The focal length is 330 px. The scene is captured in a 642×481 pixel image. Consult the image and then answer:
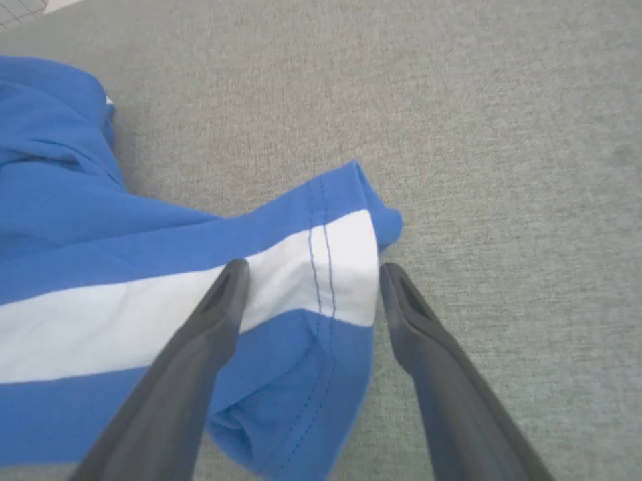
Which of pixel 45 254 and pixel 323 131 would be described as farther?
pixel 323 131

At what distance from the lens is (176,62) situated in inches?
7.66

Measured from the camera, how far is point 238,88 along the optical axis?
177mm

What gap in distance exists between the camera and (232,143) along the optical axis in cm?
16.5

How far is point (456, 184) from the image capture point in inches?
5.46

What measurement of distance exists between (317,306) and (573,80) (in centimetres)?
14.9

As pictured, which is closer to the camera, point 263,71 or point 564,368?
point 564,368

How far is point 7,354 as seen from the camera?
11.4cm

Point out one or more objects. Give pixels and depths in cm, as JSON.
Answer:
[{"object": "garment", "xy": [41, 254], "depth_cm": 12.0}]

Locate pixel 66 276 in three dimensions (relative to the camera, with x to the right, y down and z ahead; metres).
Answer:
(-0.094, 0.013, 0.116)

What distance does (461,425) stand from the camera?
0.06m

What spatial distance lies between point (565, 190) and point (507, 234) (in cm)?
2.9

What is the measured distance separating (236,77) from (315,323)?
0.14 m

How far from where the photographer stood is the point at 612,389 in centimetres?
10.9

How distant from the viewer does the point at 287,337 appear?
11.1 cm

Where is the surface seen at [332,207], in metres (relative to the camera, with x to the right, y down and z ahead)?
(0.004, -0.011, 0.111)

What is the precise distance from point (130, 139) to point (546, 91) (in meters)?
0.21

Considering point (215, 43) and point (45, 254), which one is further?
point (215, 43)
